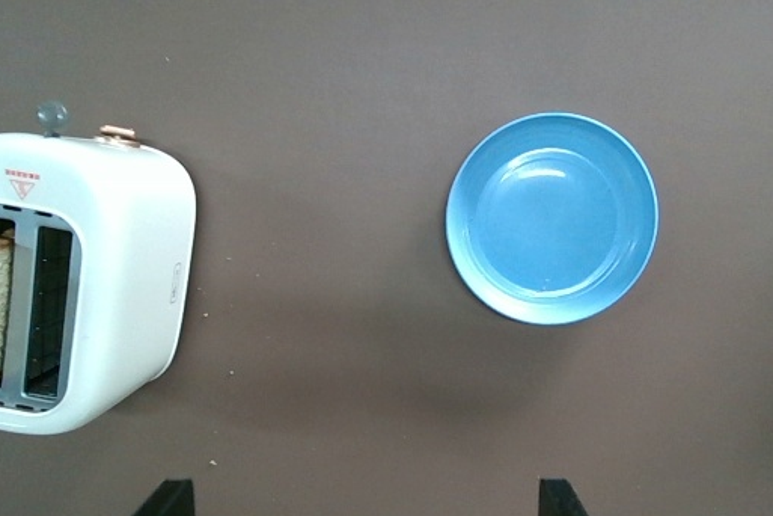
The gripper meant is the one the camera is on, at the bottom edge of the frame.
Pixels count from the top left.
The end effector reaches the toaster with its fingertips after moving 8.3 inches to the left, 1.3 inches up and 10.2 inches forward.
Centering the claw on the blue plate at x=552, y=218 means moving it 5.9 inches to the right and 3.0 inches up.
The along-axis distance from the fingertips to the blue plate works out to 16.0 inches.
